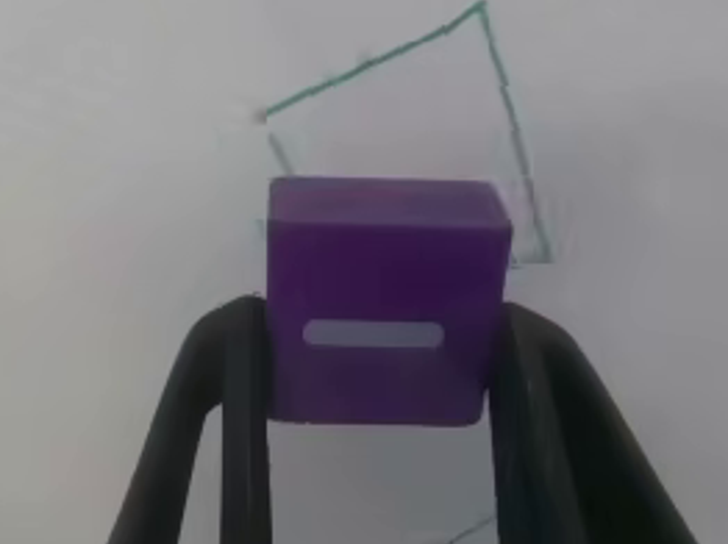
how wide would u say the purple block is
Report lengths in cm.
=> 3.0
